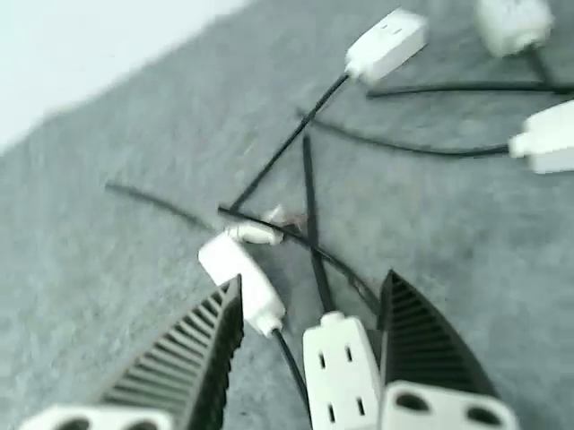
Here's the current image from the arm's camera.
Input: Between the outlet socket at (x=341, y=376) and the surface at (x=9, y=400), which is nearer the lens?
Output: outlet socket at (x=341, y=376)
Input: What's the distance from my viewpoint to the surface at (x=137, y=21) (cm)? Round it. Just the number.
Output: 38
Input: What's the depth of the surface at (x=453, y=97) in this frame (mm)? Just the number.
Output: 256
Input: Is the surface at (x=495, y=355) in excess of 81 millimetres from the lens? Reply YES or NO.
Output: YES
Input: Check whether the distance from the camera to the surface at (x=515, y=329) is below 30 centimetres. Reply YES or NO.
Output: YES
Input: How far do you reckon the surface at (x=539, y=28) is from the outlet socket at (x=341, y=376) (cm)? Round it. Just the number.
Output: 23
